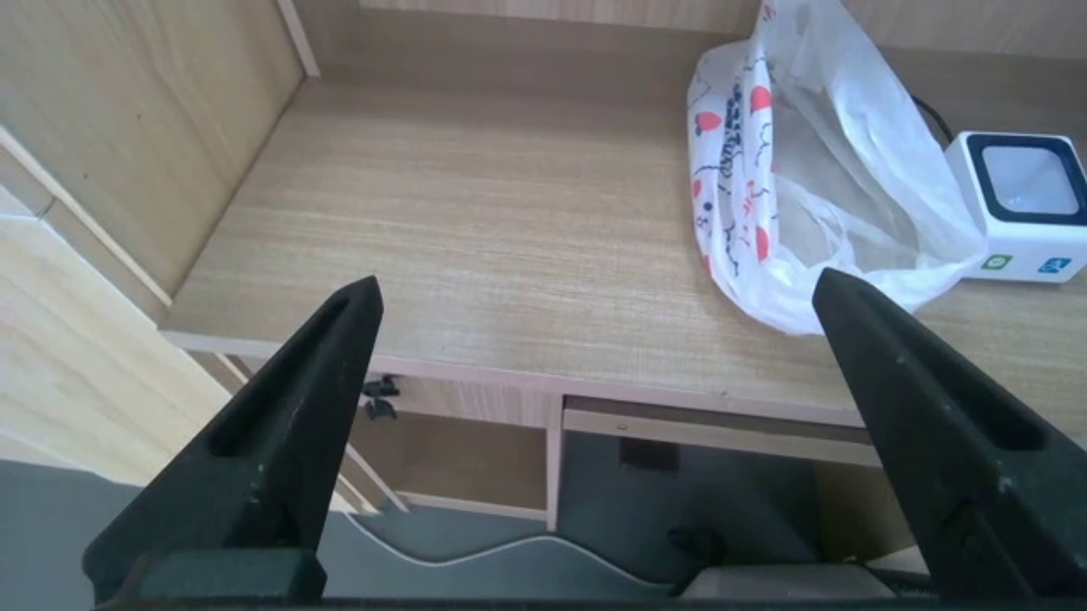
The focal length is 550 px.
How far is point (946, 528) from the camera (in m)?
0.08
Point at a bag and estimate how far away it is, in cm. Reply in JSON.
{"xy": [799, 187], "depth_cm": 49.2}
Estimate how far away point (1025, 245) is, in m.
0.43
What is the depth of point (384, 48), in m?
0.62
